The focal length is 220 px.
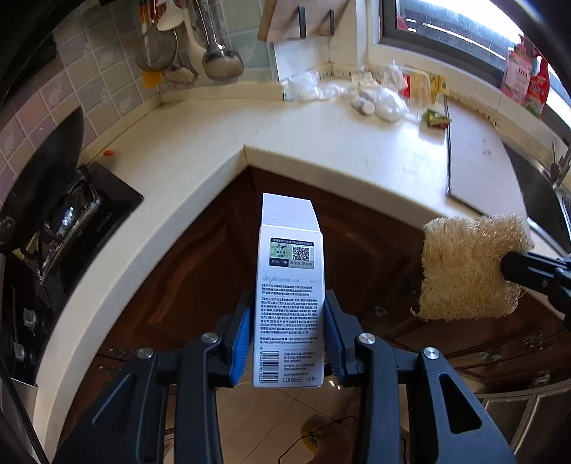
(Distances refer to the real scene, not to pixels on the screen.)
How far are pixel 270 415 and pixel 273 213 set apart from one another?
0.889 m

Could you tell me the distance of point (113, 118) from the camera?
45.3cm

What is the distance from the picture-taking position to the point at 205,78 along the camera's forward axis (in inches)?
16.26

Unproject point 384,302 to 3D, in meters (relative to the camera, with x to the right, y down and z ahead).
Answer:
(0.220, 0.132, 0.435)

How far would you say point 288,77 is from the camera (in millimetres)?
383

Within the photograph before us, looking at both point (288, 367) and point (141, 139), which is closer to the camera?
point (288, 367)

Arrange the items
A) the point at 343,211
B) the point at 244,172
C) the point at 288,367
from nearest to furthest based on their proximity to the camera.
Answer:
the point at 288,367 < the point at 343,211 < the point at 244,172

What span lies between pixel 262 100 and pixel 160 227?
35.4 cm

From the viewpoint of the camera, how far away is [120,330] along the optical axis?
23.6cm

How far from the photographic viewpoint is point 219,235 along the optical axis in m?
0.378

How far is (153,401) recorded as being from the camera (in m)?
0.046

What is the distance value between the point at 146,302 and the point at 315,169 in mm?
305

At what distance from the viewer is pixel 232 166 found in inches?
11.93

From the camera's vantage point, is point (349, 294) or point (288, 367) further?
point (349, 294)

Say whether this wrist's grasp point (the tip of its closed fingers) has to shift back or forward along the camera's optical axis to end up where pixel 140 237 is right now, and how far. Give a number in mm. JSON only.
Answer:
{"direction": "forward", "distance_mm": 99}

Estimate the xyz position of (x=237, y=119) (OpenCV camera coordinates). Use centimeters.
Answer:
(-8.8, -23.2, 36.5)

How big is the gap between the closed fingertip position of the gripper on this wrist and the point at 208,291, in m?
0.331

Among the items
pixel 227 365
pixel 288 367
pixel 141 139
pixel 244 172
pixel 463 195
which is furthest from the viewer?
pixel 141 139

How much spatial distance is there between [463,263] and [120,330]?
393mm

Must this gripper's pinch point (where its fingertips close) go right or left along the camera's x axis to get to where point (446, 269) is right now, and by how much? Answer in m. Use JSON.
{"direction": "right", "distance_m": 0.105}

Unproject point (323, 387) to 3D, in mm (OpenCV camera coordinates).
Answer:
(153, 567, 714)

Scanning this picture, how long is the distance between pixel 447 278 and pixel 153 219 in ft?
1.002

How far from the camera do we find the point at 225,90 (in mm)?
434

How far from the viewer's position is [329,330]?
90 mm

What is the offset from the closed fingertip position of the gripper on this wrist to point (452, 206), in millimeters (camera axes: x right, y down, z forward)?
(197, -76, 69)

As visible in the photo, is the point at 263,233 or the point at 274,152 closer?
the point at 263,233

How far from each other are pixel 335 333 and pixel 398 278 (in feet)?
1.035
